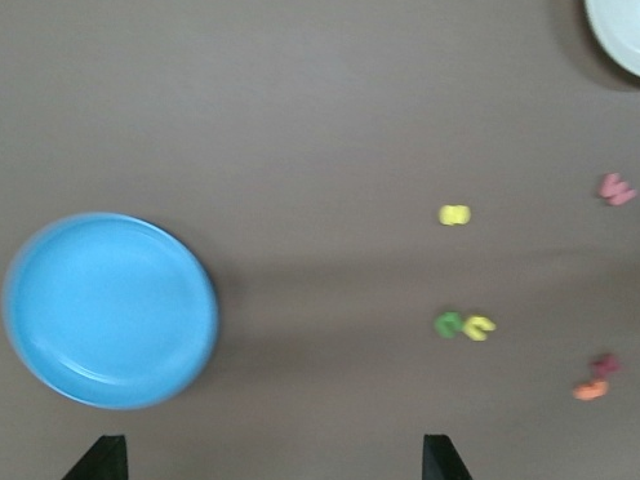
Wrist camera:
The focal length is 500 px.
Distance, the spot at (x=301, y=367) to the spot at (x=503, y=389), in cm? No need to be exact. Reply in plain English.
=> Straight-line distance, the spot at (x=301, y=367) to the spot at (x=503, y=389): 23 cm.
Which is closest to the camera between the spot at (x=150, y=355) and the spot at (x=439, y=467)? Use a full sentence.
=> Of the spot at (x=150, y=355) and the spot at (x=439, y=467), nearest the camera position is the spot at (x=439, y=467).
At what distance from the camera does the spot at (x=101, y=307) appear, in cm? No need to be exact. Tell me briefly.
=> The spot at (x=101, y=307) is at a depth of 50 cm.
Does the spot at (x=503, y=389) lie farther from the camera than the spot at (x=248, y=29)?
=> Yes.
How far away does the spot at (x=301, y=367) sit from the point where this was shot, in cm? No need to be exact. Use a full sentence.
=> Along the camera's viewing axis, the spot at (x=301, y=367) is 53 cm out.
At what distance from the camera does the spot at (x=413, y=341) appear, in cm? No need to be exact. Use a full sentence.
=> From the viewpoint of this photo, the spot at (x=413, y=341) is 54 cm away.
